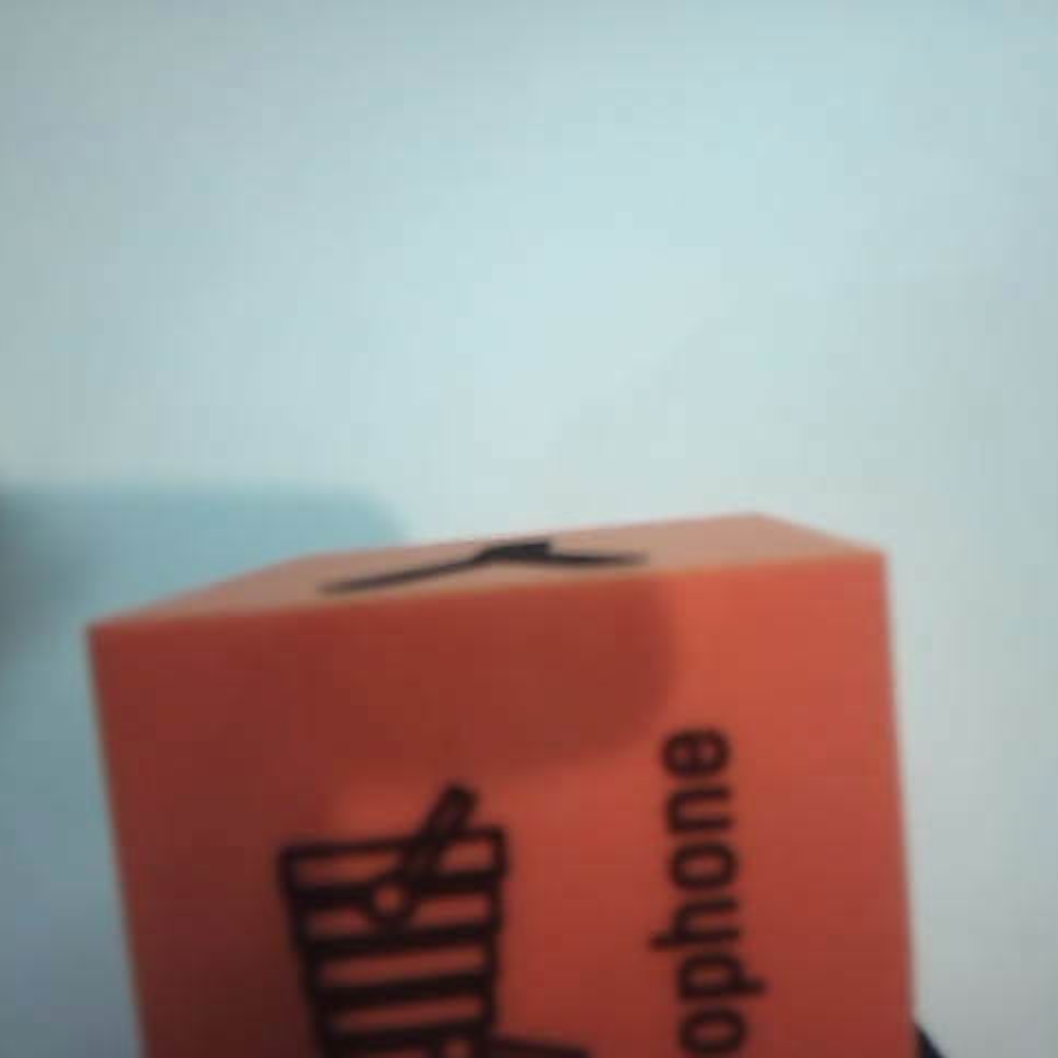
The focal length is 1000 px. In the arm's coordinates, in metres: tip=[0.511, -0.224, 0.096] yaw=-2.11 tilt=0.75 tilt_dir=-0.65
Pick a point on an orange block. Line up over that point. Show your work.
Orange block: pixel (549, 794)
Where the gripper would land: (571, 932)
Error right in the image: about -0.003 m
Error up in the image: about 0.013 m
Image right, in the arm's axes = (cos(yaw), sin(yaw)) = (cos(-2.11), sin(-2.11)) = (-0.513, -0.858)
Image up, in the arm's axes = (-sin(yaw), cos(yaw)) = (0.858, -0.513)
Move = error right * image right + error up * image up = -0.003 * (-0.513, -0.858) + 0.013 * (0.858, -0.513) = (0.013, -0.004) m
Goal = tip + move = (0.511, -0.224) + (0.013, -0.004) = (0.524, -0.228) m
Distance to move = sqrt(0.013^2 + (-0.004)^2) = 0.014 m
Already lined up (within 0.02 m)? 0.014 < 0.02, so yes
